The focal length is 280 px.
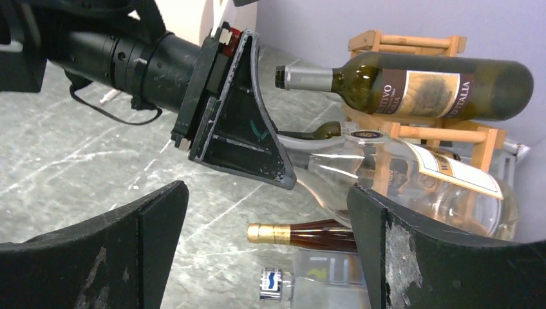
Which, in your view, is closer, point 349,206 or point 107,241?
point 107,241

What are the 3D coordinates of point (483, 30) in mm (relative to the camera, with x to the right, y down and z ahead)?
(341, -204, 459)

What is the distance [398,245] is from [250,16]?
1.932 feet

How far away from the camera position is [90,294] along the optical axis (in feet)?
0.240

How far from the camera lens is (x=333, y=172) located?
0.236 meters

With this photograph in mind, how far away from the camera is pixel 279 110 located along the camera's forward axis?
598 mm

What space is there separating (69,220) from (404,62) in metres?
0.561

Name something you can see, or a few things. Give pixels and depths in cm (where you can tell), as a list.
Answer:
- silver cap (277, 284): 28.7 cm
- clear bottle (412, 183)
- dark green wine bottle (418, 84): 30.8 cm

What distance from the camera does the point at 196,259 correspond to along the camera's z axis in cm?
44.2

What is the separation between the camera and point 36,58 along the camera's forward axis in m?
0.186

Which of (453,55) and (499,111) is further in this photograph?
(453,55)

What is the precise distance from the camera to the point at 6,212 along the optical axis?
471 mm

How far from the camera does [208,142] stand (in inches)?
7.87

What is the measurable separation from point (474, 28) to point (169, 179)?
0.590 metres

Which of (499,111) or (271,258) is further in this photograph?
(271,258)

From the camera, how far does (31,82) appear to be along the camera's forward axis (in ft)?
0.611

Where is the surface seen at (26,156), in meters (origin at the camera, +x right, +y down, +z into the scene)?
(-0.481, 0.006, 0.527)

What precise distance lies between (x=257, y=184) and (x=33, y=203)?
0.390 m
